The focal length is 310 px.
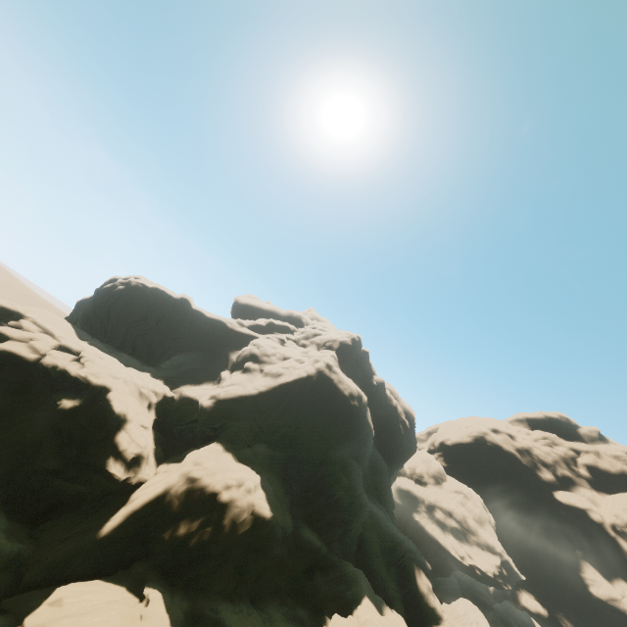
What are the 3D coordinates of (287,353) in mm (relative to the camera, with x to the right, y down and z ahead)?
(-3985, 6091, 48125)

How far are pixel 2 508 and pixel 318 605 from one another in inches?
1012

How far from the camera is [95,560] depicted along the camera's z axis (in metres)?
21.0

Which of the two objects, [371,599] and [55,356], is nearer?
[371,599]

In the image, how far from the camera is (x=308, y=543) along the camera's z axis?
29.8 meters

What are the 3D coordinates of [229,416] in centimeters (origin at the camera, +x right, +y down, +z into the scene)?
(-935, 1154, 3500)

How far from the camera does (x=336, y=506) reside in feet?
115

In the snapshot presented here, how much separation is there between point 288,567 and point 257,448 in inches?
427

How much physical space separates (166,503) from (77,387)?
1235 cm

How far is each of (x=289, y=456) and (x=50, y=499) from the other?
72.0 feet

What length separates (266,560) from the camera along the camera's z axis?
85.1ft

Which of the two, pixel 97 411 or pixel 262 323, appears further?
pixel 262 323

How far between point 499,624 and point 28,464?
296 ft

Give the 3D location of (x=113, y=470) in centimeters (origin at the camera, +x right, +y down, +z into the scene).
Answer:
(-1474, 1157, 2306)

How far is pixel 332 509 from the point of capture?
34.4 metres

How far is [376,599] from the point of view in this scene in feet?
91.7

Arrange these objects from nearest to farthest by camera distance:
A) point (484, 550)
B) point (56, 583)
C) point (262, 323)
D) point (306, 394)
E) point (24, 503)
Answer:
point (56, 583), point (24, 503), point (306, 394), point (262, 323), point (484, 550)

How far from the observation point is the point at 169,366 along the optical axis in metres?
41.4

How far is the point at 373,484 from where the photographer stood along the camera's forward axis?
2092 inches

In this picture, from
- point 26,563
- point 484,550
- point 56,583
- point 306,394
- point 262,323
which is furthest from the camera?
point 484,550

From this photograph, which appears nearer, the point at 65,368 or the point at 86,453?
the point at 86,453

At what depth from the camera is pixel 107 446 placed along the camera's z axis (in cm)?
2434

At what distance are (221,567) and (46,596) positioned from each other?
10277 millimetres
